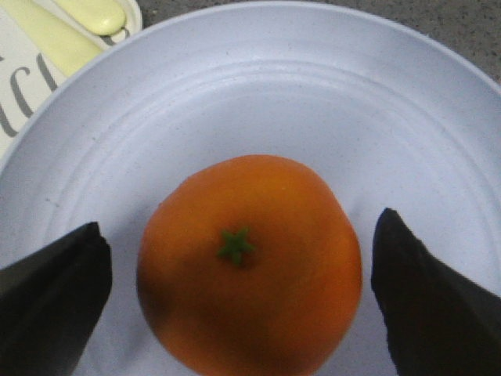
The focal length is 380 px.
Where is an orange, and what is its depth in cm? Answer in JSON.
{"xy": [249, 280], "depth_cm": 10.1}
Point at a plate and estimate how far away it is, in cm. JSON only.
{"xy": [337, 89], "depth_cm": 18.3}
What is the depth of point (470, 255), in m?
0.16
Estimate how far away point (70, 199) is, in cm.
16.3
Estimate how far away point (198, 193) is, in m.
0.11
